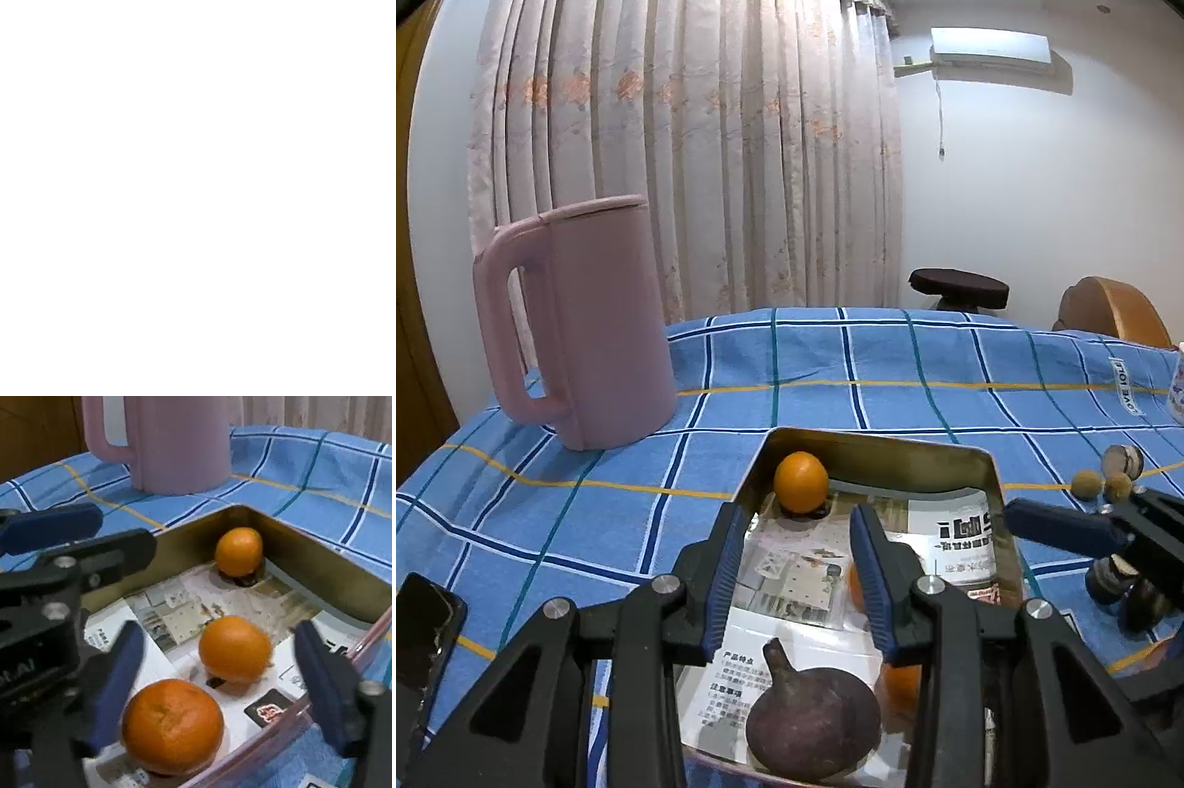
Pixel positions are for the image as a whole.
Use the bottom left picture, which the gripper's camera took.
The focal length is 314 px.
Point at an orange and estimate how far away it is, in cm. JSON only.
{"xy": [235, 648], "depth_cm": 15.1}
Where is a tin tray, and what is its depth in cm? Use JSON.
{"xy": [328, 565], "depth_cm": 19.6}
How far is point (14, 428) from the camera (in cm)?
80.9
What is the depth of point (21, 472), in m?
0.893
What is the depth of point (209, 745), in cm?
11.4
